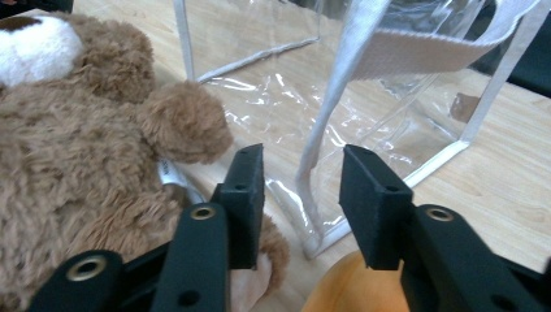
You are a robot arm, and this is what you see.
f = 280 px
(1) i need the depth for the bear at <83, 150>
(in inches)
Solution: about 6.0 inches
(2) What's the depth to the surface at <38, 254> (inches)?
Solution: about 5.0 inches
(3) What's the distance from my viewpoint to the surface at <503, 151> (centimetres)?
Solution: about 27.9 centimetres
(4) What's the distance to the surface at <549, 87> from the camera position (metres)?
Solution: about 0.615 metres
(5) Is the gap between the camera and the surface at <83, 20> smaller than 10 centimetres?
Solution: no
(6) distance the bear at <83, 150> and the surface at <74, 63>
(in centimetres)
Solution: about 9.4 centimetres
